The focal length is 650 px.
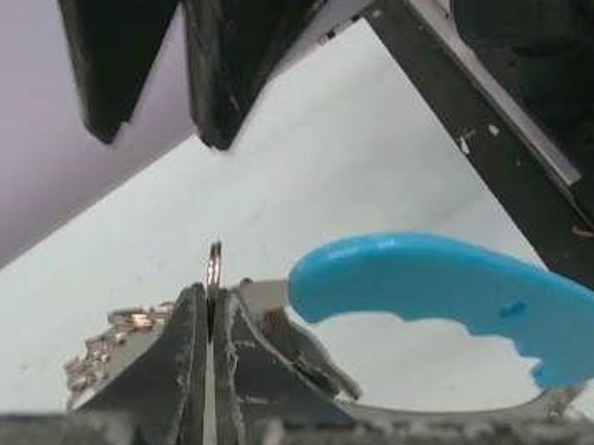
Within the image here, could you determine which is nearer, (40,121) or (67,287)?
(67,287)

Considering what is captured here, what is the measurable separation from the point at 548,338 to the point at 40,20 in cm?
62.7

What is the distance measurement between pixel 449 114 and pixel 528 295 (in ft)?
1.300

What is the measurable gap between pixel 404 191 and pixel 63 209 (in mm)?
493

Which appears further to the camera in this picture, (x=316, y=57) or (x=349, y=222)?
(x=316, y=57)

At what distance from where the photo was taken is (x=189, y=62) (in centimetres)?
16.8

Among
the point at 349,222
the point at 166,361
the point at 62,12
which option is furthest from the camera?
the point at 349,222

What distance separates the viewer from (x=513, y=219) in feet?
1.503

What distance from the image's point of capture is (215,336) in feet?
0.378

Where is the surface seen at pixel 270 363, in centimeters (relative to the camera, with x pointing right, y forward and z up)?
(-0.4, 9.9, -2.1)

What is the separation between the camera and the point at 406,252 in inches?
5.85

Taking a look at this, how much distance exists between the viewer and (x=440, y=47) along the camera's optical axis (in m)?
0.587

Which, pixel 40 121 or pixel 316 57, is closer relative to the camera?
pixel 316 57

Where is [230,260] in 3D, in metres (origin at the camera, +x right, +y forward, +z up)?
(-0.059, 0.568, -0.033)

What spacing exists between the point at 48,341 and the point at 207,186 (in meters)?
0.227

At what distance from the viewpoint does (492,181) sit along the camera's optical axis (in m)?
0.483

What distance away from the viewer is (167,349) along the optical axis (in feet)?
0.336

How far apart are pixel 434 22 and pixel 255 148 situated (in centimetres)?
20.0

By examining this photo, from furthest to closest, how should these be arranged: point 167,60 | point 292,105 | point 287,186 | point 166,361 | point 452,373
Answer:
point 167,60
point 292,105
point 287,186
point 452,373
point 166,361

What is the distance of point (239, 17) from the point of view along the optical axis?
169 mm

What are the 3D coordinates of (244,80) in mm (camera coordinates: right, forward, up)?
(-15, 175, 39)

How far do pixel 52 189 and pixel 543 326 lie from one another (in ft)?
2.392

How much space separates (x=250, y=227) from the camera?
22.72 inches
